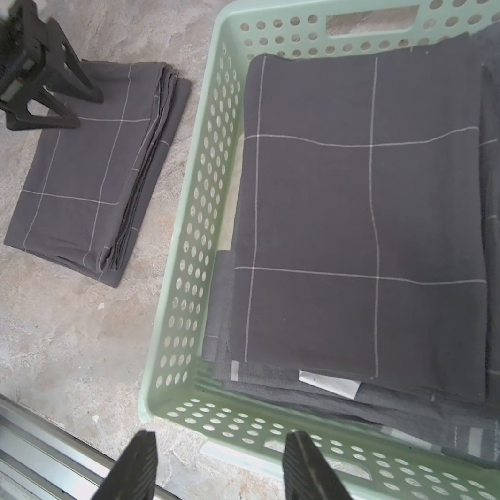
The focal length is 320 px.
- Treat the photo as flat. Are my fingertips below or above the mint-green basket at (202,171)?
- Below.
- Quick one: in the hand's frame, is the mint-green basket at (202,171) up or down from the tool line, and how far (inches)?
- Up 1.1 inches.
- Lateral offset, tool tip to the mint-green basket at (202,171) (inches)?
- Left 0.8 inches.
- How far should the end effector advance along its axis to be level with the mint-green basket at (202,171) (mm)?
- About 214 millimeters.
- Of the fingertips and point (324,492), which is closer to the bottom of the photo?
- Point (324,492).
